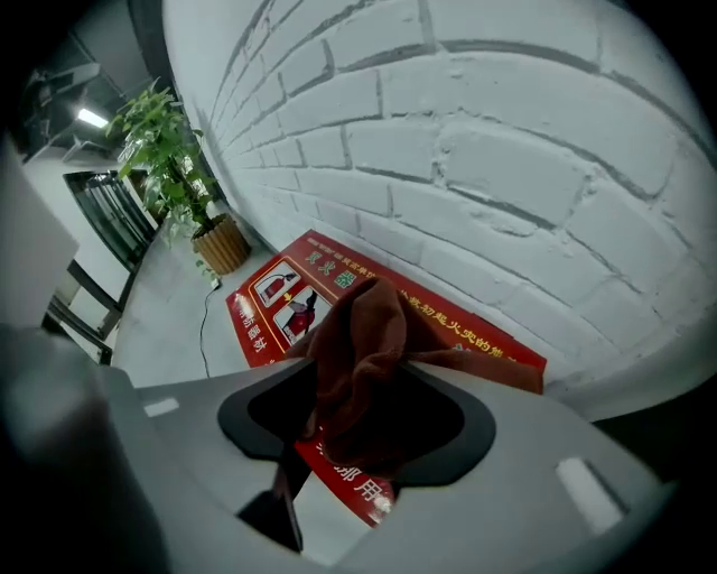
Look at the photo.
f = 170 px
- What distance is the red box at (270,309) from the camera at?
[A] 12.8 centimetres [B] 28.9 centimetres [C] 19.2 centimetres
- C
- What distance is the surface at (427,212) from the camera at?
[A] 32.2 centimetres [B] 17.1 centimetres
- B
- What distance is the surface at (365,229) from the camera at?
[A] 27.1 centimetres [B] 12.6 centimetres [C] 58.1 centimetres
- A
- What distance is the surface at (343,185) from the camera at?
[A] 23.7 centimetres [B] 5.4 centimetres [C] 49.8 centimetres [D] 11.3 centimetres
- A
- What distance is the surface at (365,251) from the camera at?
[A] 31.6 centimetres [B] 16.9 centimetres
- A
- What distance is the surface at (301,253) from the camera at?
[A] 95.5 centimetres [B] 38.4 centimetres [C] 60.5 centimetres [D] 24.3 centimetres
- D
